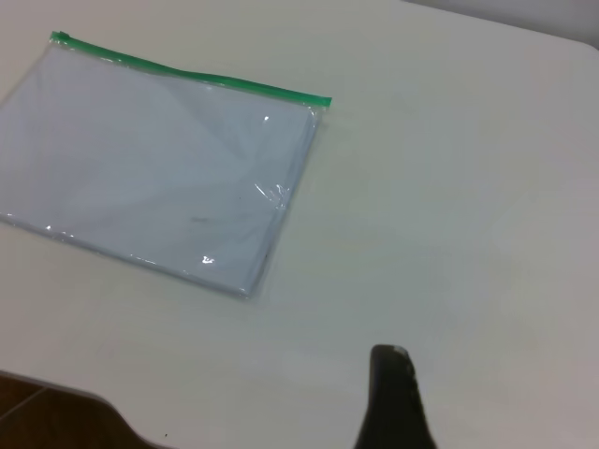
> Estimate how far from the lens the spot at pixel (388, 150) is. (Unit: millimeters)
Approximately 586 mm.
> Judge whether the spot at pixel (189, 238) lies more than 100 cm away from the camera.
No.
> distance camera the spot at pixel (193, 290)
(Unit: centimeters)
Approximately 48.8 cm.
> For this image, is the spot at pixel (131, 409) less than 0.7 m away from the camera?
Yes.
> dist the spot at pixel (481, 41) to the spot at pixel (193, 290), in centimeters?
Approximately 45.9 cm.
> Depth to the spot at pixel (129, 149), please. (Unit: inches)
Approximately 21.9 in.
